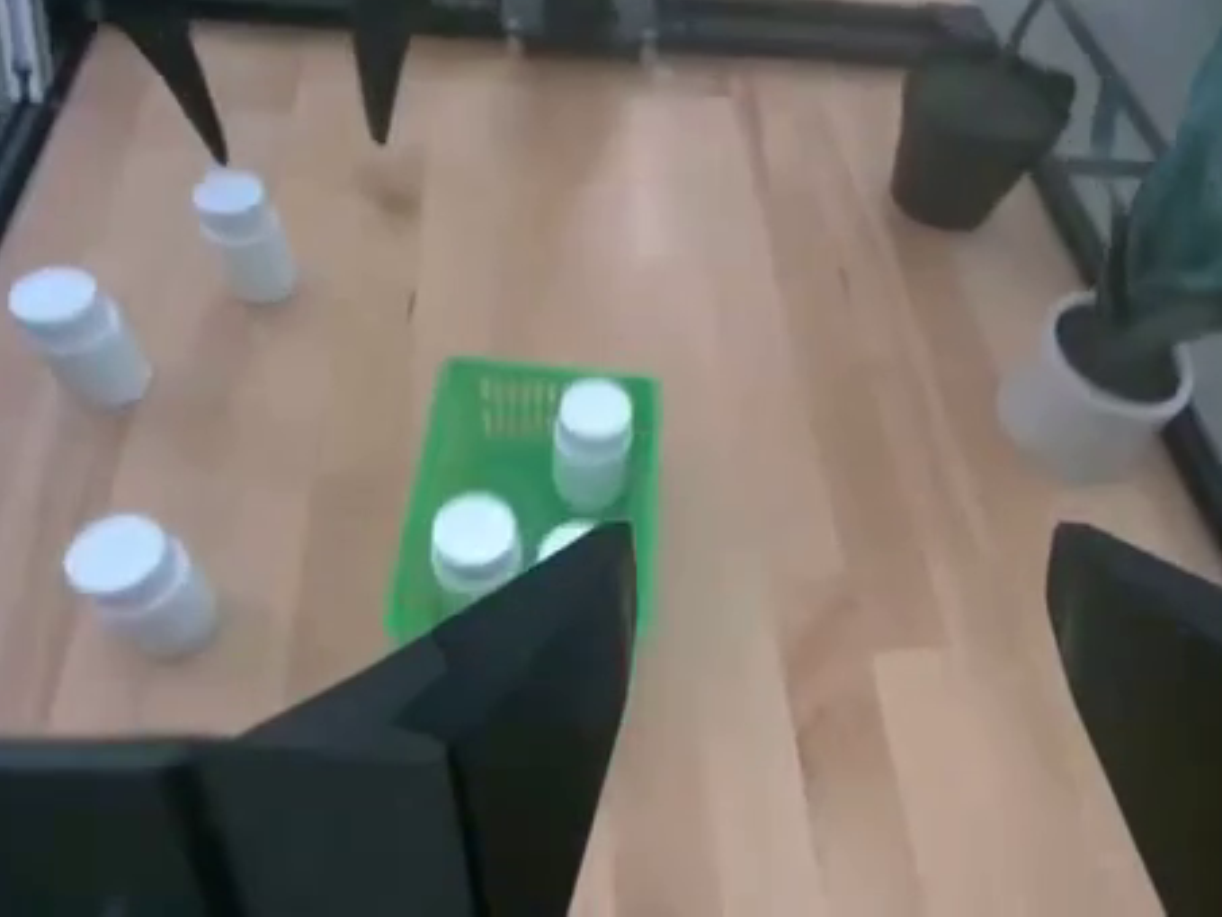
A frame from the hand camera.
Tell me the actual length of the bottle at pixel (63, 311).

Approx. 3.0 inches

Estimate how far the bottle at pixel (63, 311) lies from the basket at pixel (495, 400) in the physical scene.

Approx. 8.0 inches

